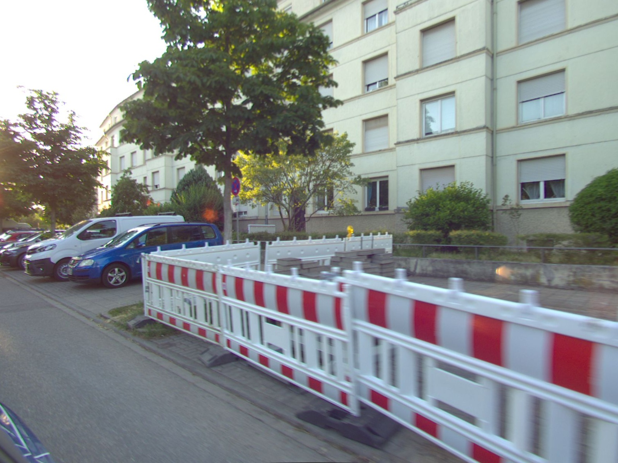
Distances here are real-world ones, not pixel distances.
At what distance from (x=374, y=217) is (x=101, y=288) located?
12992 millimetres

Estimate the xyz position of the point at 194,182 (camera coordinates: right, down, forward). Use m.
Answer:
(-7.11, -2.98, 24.11)

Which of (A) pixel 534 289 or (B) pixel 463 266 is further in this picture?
(B) pixel 463 266

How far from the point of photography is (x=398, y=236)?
10780 mm

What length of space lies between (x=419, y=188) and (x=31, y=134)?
17832 mm

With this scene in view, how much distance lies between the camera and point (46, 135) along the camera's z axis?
684 inches

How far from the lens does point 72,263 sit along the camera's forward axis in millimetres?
9989

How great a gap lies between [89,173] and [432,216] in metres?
16.5

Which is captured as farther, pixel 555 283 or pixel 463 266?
pixel 463 266

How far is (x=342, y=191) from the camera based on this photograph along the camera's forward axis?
21.0 metres

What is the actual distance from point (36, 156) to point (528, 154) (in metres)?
20.8

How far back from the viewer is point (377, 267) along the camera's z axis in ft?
21.6

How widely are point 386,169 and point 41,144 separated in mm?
16183

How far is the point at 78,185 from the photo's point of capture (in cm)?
1685

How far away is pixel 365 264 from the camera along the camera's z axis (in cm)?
647

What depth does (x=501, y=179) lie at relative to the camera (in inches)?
594

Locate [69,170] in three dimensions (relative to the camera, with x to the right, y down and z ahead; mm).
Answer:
(-10650, -2634, 17355)

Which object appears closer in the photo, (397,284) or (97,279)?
(397,284)

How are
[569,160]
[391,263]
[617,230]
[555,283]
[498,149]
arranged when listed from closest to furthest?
[391,263] → [555,283] → [617,230] → [569,160] → [498,149]

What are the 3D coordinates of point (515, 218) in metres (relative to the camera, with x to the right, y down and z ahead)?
(7.98, -0.50, 14.70)

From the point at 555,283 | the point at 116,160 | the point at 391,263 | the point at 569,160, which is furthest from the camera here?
the point at 116,160

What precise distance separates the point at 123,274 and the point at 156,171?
29.3 metres

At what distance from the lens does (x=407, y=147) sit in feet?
56.7
